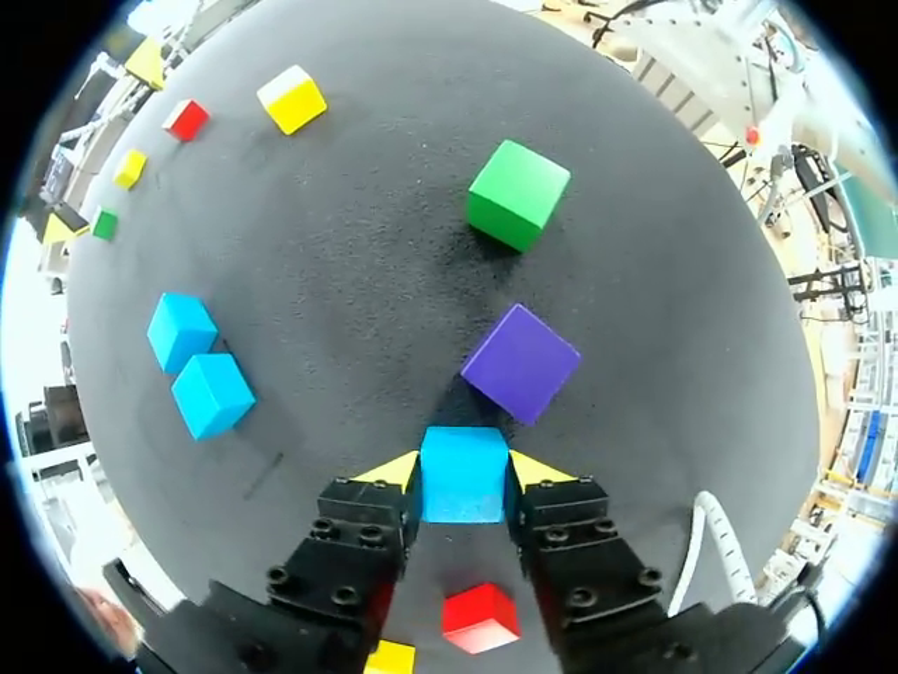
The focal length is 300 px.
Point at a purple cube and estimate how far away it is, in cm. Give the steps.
Location: (521, 365)
Endpoints: (493, 401), (551, 329)
Size in pixels = √((551 - 493)² + (401 - 329)²) = 92 px
Physical size ≈ 3.0 cm
Depth = focal length · physical size / size in pixels = 300 · 3.0 / 92 = 9.8 cm
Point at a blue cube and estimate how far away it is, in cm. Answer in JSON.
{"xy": [462, 473], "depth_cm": 9.5}
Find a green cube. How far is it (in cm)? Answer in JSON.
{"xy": [518, 193], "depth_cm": 9.5}
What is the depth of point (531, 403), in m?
0.094
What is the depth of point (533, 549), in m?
0.058
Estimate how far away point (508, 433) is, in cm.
12.4
